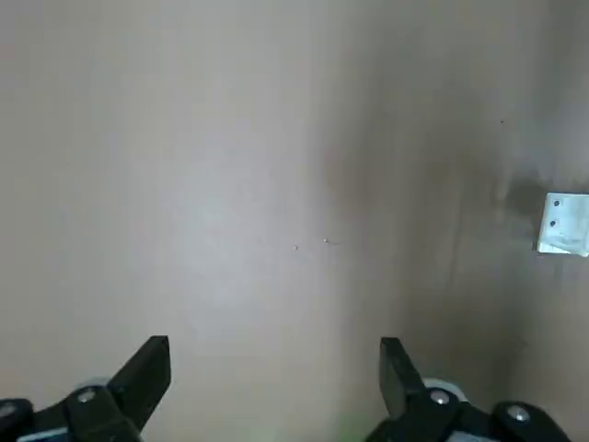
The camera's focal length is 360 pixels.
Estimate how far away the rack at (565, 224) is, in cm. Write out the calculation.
Actual span: about 10.1 cm
Edges: (562, 253), (566, 192)
Span in pixels = sqrt((566 - 562)^2 + (253 - 192)^2) = 61 px
Depth = focal length * actual span / span in pixels = 360 * 10.1 / 61 = 59.6 cm
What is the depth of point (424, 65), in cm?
53.5
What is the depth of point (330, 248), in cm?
59.6
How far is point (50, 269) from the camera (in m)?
0.600
